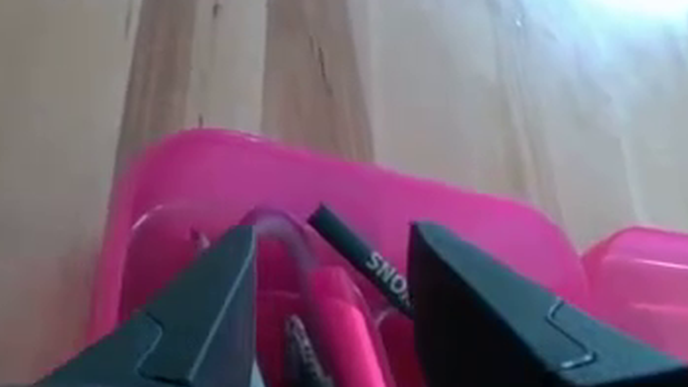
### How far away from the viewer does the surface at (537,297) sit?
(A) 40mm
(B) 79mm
B

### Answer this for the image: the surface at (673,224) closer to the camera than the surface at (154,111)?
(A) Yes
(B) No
B

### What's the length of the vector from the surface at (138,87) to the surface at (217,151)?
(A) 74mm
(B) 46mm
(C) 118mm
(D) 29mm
B

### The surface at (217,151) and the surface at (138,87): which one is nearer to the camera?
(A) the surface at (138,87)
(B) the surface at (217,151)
B

